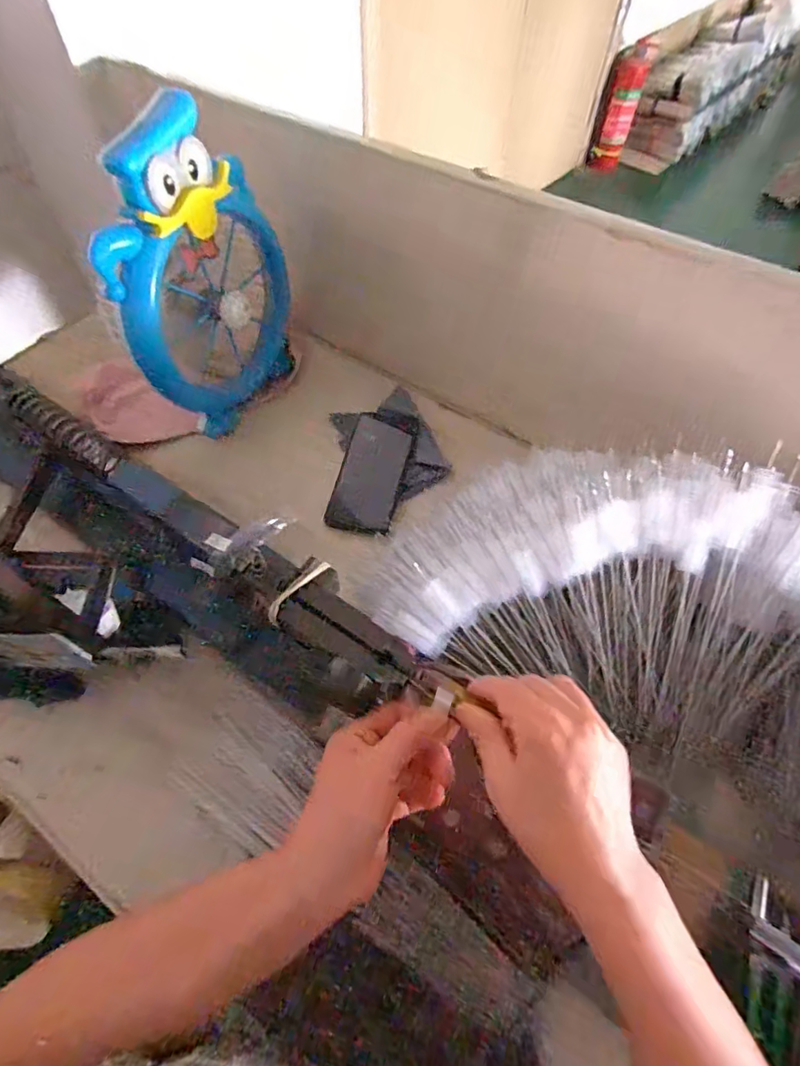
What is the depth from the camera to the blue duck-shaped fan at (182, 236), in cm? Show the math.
Opposite edges: (123, 131), (257, 398)
Physical size across the line of sight: about 32.7 cm
Size in pixels = sqrt((257 - 123)^2 + (398 - 131)^2) = 299 px
Focal length: about 540 px
Distance = focal length * physical size / size in pixels = 540 * 32.7 / 299 = 59.1 cm
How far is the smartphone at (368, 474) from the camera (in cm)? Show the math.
Opposite edges: (376, 413), (338, 530)
Physical size across the line of sight: about 14.4 cm
Size in pixels = sqrt((376 - 338)^2 + (530 - 413)^2) = 123 px
Distance = focal length * physical size / size in pixels = 540 * 14.4 / 123 = 63.2 cm
